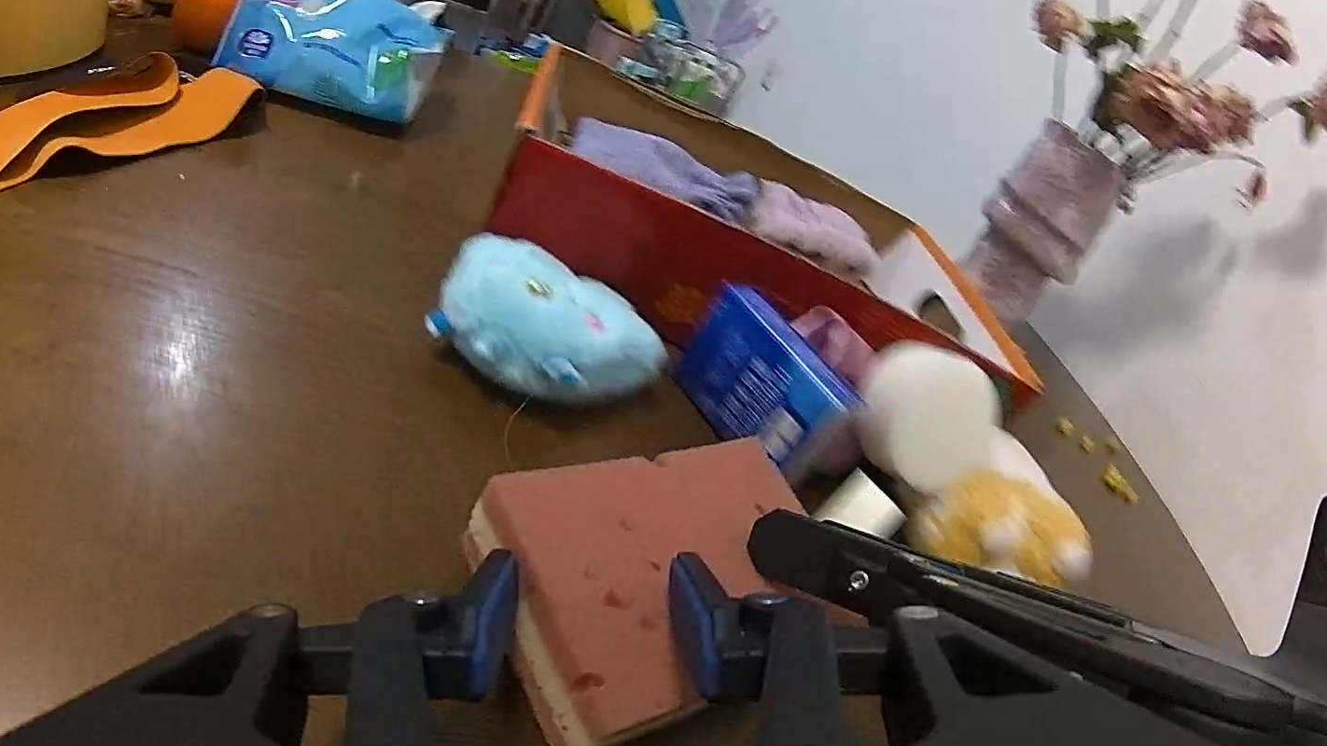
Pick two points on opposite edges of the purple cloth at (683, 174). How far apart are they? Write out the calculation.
Real size ≈ 12.7 cm
Endpoints: (575, 129), (751, 203)
Apparent size = √((751 − 575)² + (203 − 129)²) = 191 px
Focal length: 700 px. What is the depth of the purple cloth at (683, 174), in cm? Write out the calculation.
Depth = focal length × real size ÷ apparent size = 700 × 12.7 ÷ 191 = 46.5 cm
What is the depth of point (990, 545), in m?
0.254
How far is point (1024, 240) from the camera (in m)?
0.626
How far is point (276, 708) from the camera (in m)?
0.074
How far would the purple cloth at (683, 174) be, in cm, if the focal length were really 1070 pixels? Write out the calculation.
Depth = focal length × real size ÷ apparent size = 1070 × 12.7 ÷ 191 = 71.1 cm
